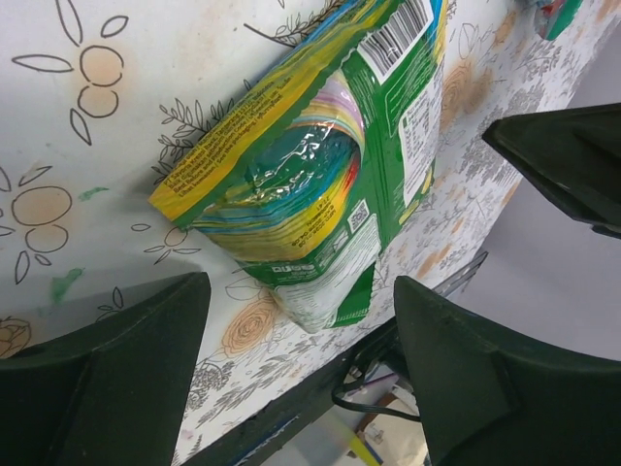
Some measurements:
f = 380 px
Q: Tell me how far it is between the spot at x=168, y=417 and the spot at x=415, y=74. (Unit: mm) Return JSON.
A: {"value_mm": 142}
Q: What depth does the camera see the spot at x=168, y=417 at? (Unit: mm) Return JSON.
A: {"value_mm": 107}
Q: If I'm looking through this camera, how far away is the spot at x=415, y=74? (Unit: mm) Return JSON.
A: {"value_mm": 141}
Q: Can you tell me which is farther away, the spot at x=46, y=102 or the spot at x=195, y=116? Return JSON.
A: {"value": "spot at x=195, y=116"}
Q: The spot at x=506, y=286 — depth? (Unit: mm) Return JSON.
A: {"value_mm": 643}
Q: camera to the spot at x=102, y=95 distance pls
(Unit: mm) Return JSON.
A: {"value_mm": 88}
